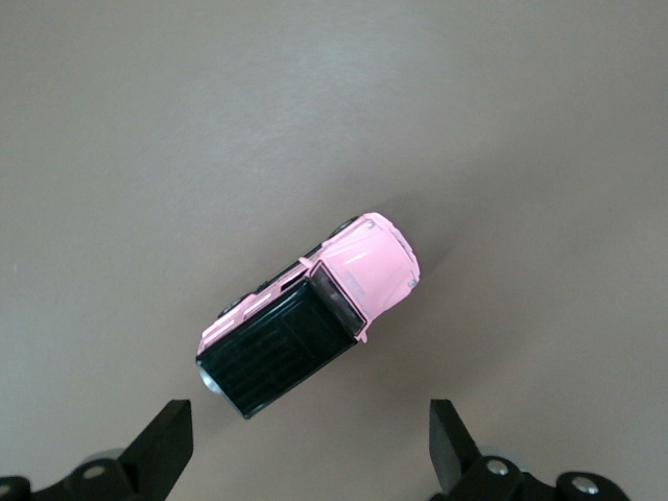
(1) Is the jeep at (313, 325) more in the foreground than point (581, 234)?
Solution: yes
